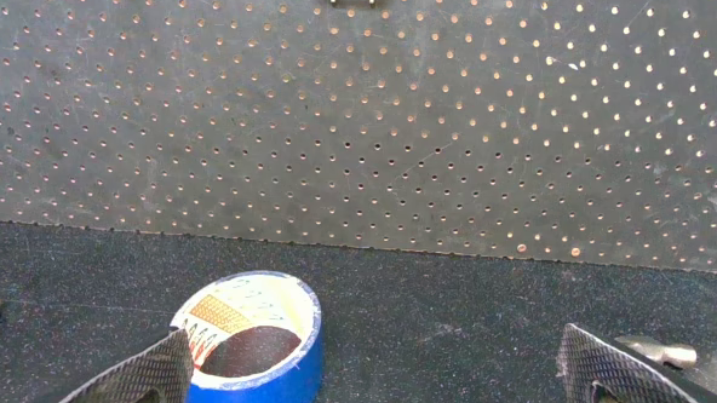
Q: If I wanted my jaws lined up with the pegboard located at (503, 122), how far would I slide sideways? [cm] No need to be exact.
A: Looks like 10 centimeters to the right.
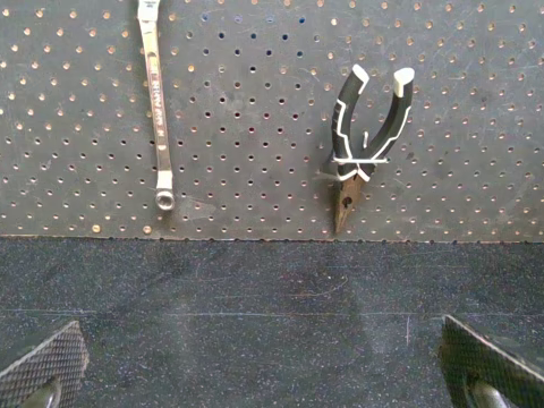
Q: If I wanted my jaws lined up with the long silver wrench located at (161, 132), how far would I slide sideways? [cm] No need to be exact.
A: Looks like 10 centimeters to the left.
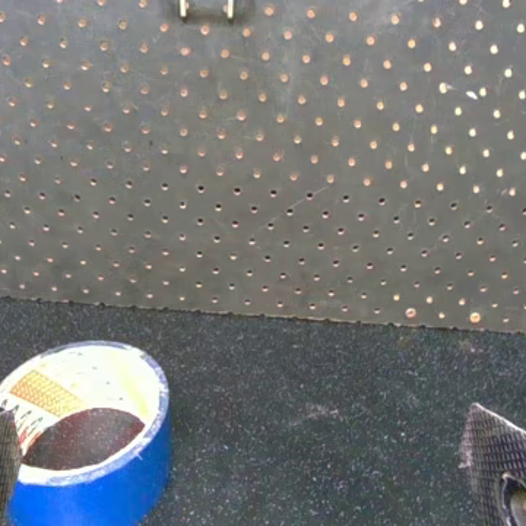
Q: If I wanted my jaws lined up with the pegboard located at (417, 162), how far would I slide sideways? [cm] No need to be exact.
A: Looks like 12 centimeters to the right.
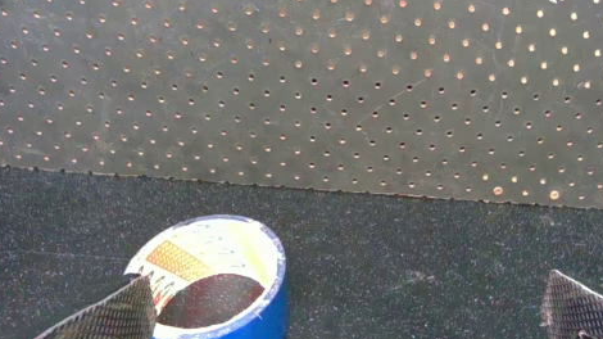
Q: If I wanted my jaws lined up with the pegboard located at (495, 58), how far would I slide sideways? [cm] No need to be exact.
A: Looks like 11 centimeters to the right.
